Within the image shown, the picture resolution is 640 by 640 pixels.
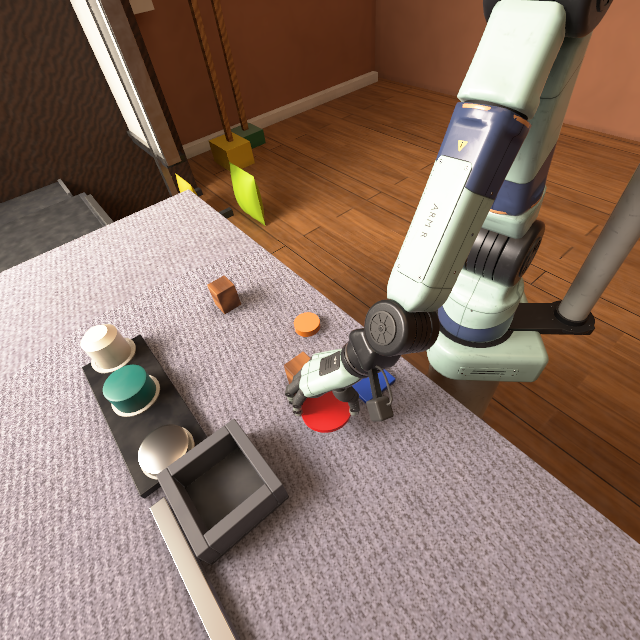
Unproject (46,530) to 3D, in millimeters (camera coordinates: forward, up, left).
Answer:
(629, -355, 462)

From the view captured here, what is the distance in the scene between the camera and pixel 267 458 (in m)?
0.675

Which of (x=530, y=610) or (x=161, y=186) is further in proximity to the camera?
(x=161, y=186)

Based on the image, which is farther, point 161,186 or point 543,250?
point 161,186

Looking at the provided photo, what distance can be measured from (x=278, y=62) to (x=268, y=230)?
6.857 ft

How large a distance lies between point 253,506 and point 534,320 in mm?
641

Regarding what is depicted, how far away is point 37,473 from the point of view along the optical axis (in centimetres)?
69.7

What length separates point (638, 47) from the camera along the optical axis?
8.181 feet

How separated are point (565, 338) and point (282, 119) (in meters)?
3.210

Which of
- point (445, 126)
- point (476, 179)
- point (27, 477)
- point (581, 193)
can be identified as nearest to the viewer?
point (476, 179)

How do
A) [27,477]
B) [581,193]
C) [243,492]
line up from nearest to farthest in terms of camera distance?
[243,492]
[27,477]
[581,193]

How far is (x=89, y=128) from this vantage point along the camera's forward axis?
87.61 inches

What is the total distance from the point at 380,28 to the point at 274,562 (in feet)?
15.798

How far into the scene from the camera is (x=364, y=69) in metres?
4.126

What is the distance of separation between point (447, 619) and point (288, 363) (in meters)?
0.454

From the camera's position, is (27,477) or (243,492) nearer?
(243,492)

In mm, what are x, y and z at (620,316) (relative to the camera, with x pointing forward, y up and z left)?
(1727, 16, -1393)

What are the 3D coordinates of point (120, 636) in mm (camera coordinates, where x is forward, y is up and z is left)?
(526, -447, 282)

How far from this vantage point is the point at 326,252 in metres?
2.240

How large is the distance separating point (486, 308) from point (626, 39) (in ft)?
10.389

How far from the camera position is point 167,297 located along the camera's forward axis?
0.987m

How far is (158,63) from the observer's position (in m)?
2.893

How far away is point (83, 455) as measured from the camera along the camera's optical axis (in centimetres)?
71.2
